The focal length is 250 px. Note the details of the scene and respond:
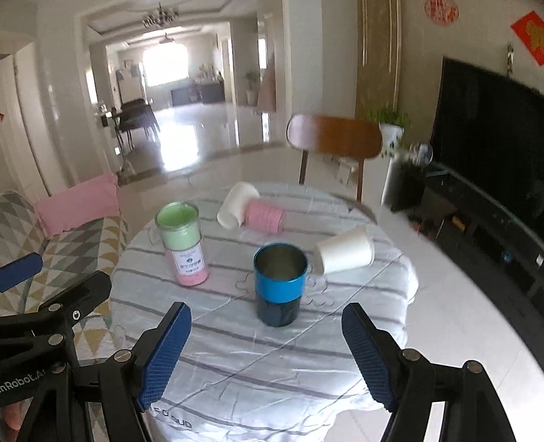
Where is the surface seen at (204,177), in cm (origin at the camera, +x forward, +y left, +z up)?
(240.6, 68.4, 45.0)

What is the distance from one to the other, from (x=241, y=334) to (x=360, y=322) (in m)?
0.262

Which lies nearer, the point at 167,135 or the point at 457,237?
the point at 457,237

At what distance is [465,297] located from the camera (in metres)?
1.100

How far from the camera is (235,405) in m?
0.234

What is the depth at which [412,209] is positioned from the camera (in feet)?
6.097

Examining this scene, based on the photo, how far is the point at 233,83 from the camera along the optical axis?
4810 mm

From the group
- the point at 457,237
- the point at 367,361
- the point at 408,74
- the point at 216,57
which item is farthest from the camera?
the point at 216,57

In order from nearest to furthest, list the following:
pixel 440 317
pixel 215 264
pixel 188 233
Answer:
pixel 188 233
pixel 215 264
pixel 440 317

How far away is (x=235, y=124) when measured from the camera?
13.050 ft

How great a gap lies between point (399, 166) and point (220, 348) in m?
1.855

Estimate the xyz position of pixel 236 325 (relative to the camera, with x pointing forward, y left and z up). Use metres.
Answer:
(0.330, 0.051, -0.150)

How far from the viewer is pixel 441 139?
138.6cm

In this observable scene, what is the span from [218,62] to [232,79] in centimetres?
65.9

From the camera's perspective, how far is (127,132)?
3.506 metres

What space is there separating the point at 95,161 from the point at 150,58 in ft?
12.191

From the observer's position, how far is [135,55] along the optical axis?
3.929 meters

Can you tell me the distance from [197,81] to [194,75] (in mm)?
155

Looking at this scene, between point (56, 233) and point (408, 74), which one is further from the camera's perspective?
point (408, 74)

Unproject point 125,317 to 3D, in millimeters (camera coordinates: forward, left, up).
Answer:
(333, 244, -156)

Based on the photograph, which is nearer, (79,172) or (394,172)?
(394,172)

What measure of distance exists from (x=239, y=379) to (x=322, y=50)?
327.5 cm

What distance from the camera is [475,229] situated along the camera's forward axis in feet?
3.753
